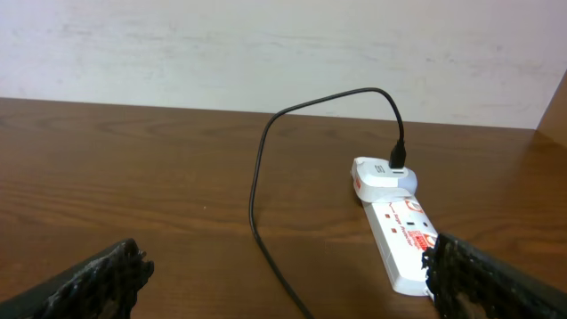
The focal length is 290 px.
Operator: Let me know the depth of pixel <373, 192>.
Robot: 34.3 cm
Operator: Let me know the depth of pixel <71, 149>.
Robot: 44.6 cm
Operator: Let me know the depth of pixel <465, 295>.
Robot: 8.2 cm
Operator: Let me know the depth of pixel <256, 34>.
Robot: 53.7 cm
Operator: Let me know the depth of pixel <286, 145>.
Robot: 49.0 cm
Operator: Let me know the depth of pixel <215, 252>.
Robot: 29.3 cm
